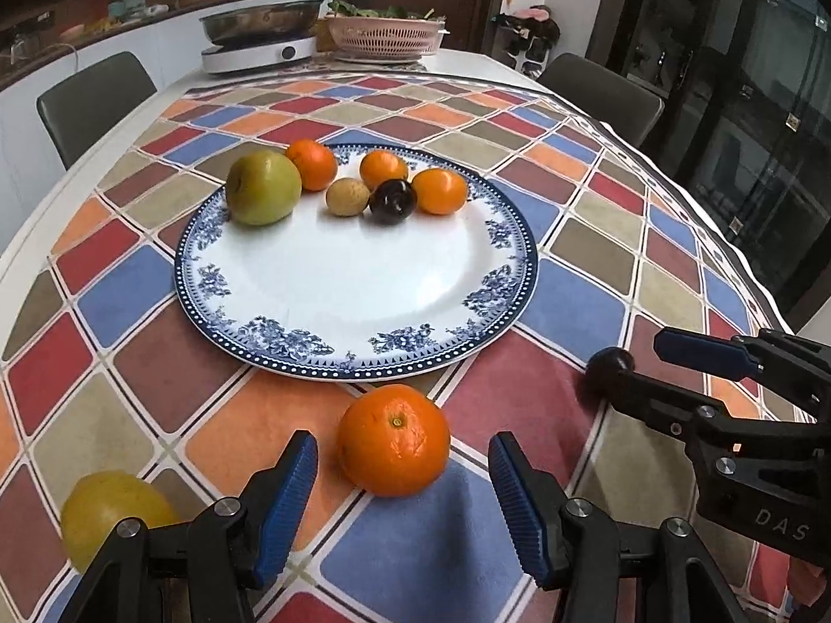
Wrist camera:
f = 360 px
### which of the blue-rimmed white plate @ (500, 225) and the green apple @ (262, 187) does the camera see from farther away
The blue-rimmed white plate, it's more distant.

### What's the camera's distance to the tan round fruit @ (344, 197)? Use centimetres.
The depth is 20.4 centimetres.

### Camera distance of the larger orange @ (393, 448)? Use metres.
The depth is 0.109 metres.

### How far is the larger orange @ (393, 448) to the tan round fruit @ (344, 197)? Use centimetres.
Close to 15.8 centimetres.

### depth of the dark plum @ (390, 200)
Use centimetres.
Looks like 20.2 centimetres.

